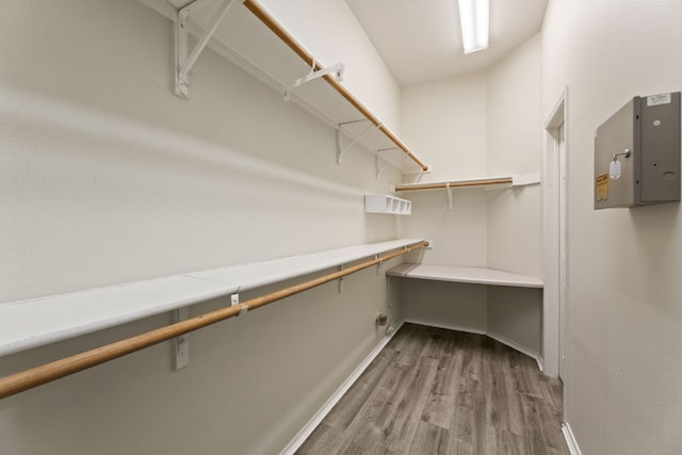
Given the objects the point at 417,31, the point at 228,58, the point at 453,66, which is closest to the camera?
the point at 228,58

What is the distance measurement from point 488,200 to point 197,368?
9.73 ft

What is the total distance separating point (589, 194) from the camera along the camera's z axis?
1245 mm

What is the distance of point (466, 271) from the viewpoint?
9.20 ft

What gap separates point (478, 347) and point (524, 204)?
143 centimetres

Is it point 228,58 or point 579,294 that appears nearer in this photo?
point 228,58

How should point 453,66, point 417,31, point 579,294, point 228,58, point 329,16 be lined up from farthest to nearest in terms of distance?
point 453,66, point 417,31, point 329,16, point 579,294, point 228,58

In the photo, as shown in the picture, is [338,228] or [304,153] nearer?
[304,153]

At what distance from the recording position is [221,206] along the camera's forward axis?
104cm

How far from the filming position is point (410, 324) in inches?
127

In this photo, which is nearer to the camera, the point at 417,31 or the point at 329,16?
the point at 329,16

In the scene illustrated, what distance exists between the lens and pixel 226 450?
105 centimetres

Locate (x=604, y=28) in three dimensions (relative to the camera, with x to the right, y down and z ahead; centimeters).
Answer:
(106, -80, 108)

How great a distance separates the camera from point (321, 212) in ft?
5.42

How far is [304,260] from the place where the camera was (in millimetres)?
1298

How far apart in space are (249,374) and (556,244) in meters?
2.29

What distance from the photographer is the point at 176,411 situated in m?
0.89

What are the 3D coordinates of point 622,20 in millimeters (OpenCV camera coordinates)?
(994, -729, 951)

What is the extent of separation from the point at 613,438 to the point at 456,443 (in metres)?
0.74

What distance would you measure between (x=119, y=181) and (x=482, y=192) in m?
3.06

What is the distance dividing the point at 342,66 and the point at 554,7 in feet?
5.86

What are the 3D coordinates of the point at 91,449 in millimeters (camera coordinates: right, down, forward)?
(-638, 566, 689)

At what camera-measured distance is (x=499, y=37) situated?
7.95ft
